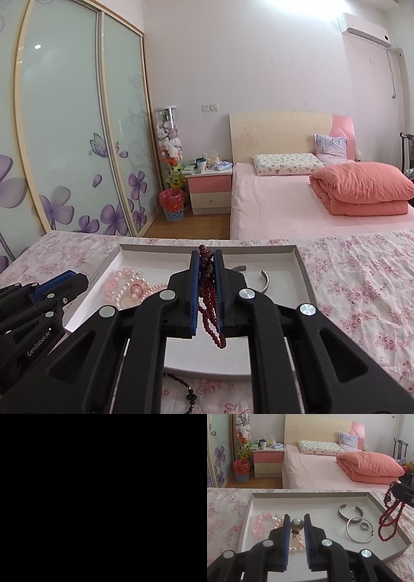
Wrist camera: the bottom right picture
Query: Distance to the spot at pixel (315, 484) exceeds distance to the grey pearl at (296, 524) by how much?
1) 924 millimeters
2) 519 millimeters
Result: 1
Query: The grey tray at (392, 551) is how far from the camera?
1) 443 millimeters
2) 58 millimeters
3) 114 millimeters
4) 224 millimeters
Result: 4
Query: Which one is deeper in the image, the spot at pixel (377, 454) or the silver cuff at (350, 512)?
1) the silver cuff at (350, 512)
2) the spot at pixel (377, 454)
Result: 2
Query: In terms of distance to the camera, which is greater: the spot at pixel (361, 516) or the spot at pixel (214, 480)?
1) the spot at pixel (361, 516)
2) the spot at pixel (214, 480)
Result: 2
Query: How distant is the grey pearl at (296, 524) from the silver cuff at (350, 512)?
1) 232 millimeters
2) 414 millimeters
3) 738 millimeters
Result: 1
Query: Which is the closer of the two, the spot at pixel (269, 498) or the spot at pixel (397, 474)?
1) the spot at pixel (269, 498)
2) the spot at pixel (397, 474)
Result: 1
